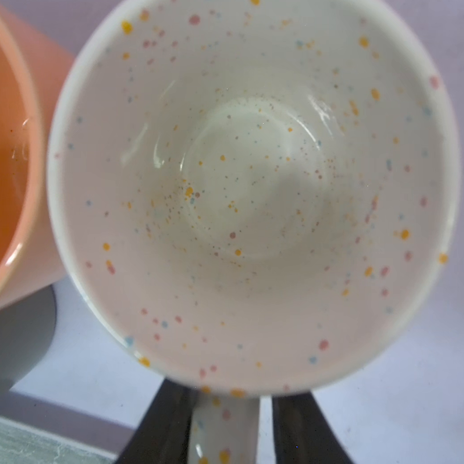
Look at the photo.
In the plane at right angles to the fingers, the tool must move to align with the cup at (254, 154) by 1.0 cm to the right and 4.0 cm up.
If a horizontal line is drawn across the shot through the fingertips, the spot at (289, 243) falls above it.
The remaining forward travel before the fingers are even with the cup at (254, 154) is 7.2 cm.
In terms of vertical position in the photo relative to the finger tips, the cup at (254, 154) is further up.
